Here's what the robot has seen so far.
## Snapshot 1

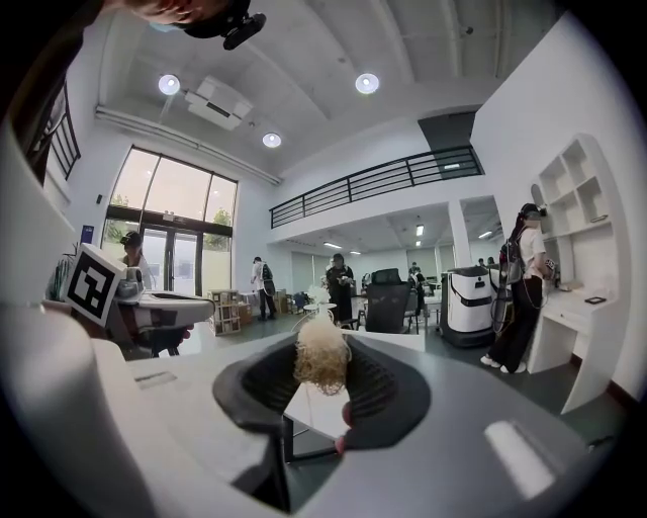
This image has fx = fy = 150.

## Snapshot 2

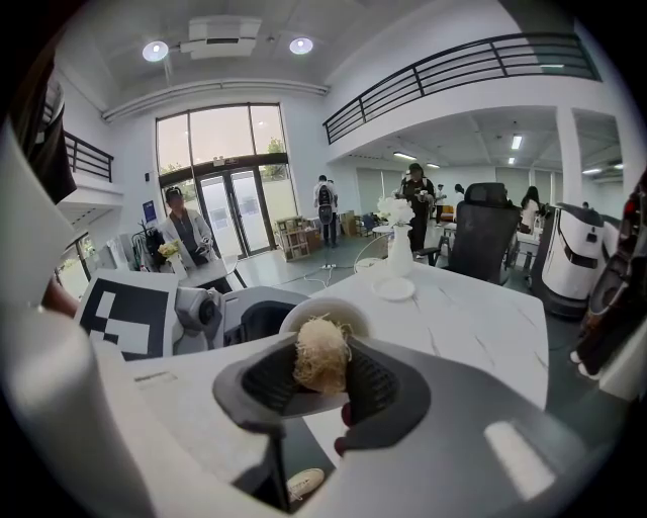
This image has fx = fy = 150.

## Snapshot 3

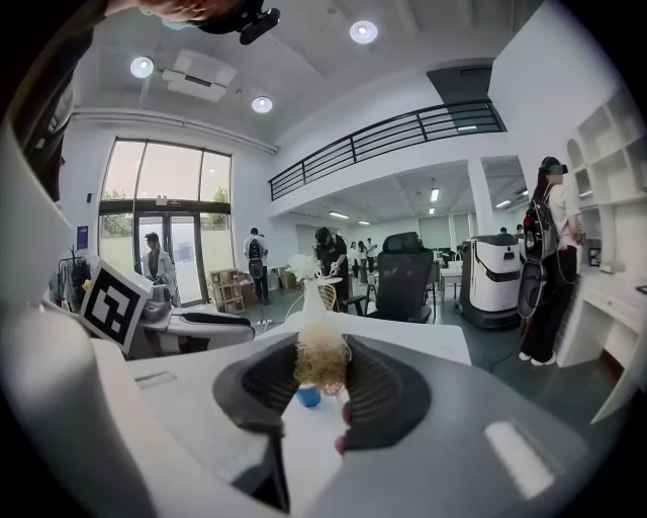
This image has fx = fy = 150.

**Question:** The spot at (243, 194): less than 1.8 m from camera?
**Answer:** no

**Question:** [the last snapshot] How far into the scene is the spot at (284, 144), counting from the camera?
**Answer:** about 4.14 m

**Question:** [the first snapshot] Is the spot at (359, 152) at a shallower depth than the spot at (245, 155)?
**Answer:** yes

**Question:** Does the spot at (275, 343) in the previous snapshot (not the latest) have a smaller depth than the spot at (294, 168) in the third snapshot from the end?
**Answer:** yes

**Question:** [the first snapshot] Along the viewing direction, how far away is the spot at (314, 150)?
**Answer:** about 4.20 m

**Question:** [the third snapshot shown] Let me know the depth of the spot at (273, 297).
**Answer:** about 3.75 m

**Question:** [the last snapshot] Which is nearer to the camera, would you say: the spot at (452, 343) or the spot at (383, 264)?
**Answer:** the spot at (452, 343)

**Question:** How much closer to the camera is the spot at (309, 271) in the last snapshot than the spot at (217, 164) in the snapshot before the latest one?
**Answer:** 2.49 m

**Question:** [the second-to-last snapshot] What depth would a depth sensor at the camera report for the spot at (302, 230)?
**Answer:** about 3.21 m

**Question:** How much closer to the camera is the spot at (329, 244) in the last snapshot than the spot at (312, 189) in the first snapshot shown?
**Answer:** 2.09 m

